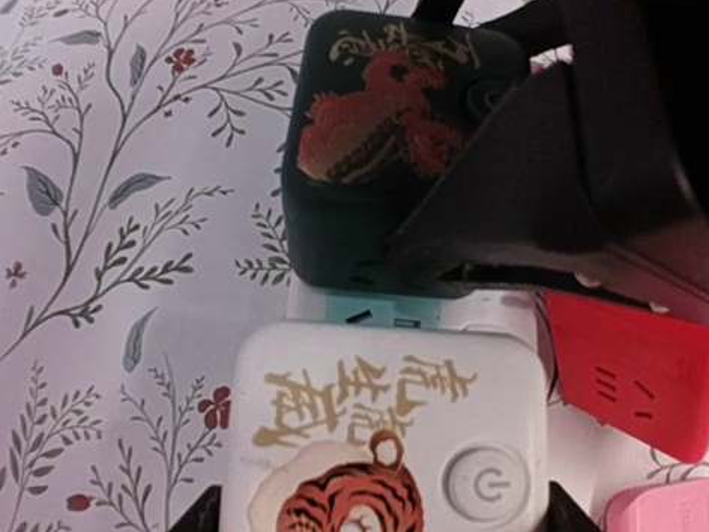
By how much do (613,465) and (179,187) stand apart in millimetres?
200

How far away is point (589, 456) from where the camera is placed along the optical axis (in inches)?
6.50

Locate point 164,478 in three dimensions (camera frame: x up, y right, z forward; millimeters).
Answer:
(-71, -64, 154)

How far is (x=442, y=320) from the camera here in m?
0.150

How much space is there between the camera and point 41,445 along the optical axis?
15.4cm

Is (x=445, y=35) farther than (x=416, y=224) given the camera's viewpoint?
Yes

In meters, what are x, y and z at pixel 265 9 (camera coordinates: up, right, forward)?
(0.133, -0.048, 0.241)

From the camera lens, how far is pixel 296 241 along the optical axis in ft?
0.380

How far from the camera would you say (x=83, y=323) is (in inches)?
6.80

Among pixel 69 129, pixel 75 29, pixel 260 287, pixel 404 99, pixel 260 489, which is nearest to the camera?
pixel 260 489

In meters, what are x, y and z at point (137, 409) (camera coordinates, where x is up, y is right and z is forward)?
(-0.050, -0.075, 0.163)

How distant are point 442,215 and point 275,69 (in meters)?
0.176

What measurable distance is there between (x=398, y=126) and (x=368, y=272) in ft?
0.129

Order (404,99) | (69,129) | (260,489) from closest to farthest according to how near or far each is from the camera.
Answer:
(260,489) < (404,99) < (69,129)

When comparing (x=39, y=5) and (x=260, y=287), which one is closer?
(x=260, y=287)

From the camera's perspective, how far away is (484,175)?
62 mm

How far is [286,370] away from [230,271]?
0.356ft

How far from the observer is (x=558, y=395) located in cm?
17.4

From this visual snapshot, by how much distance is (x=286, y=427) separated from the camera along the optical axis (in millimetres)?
79

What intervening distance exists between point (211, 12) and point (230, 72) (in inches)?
1.92

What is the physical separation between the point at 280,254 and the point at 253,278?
0.54 inches

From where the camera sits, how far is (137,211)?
0.630ft

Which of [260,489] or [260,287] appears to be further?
[260,287]
